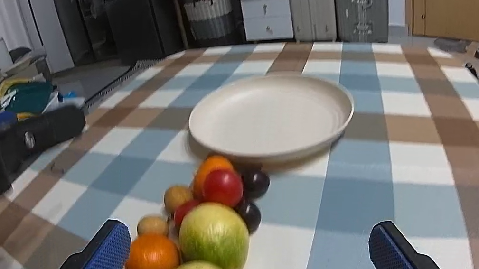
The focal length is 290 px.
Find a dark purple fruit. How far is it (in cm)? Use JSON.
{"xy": [248, 209], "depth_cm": 22.6}
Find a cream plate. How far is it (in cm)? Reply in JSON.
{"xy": [271, 117], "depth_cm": 37.2}
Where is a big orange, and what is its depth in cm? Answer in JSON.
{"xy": [153, 256], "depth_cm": 18.9}
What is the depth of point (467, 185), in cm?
22.2
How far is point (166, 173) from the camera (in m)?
0.32
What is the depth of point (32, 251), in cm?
24.1
